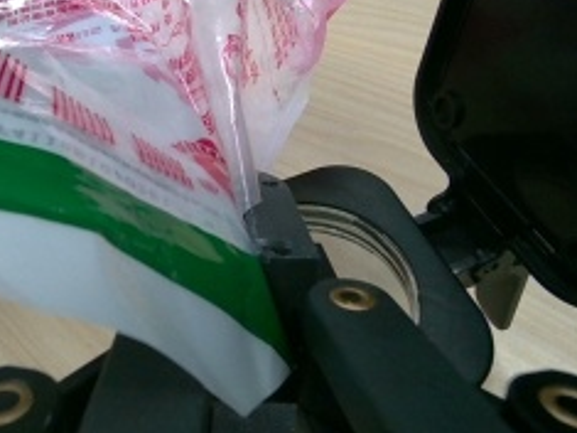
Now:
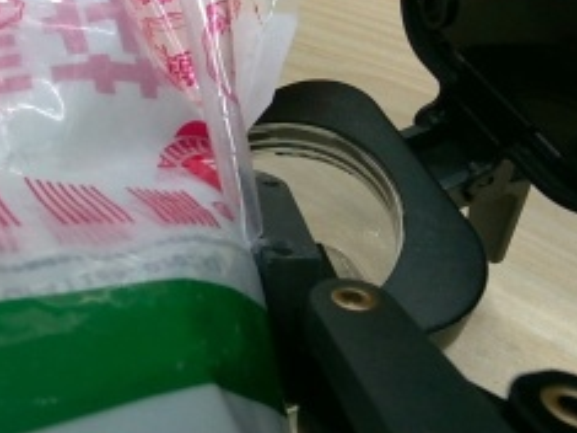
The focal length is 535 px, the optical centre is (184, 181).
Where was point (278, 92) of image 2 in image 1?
[304, 175]
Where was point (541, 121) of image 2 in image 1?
[538, 221]
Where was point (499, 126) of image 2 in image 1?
[502, 220]
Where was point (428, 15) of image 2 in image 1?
[438, 117]
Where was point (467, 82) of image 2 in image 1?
[473, 179]
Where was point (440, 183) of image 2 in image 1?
[450, 266]
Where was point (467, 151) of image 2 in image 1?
[474, 238]
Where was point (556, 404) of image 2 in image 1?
on the gripper
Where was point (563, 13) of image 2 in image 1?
[553, 135]
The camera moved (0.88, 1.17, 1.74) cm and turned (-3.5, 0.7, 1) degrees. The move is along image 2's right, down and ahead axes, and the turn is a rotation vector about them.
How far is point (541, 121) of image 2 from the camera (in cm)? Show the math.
In image 1: (538, 221)
Lens distortion: small
Without the rotation = (538, 221) rotated by (3.5, -0.7, -1) degrees = (528, 182)
Shift in y = 182 - 121 = 61 px
Pixels from centre = 182 - 181 = 1 px
Depth = (focal length × move down - pixels from centre × move ahead) / shift = (535 × 1.17 - 1 × 1.74) / 61 = (625.95 - 1.74) / 61 = 624.21 / 61 = 10.2 cm
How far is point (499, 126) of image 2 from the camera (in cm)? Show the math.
In image 1: (502, 220)
Lens distortion: small
Without the rotation = (502, 220) rotated by (3.5, -0.7, -1) degrees = (493, 182)
Shift in y = 182 - 126 = 56 px
Pixels from centre = 182 - 181 = 1 px
Depth = (focal length × move down - pixels from centre × move ahead) / shift = (535 × 1.17 - 1 × 1.74) / 56 = (625.95 - 1.74) / 56 = 624.21 / 56 = 11.1 cm
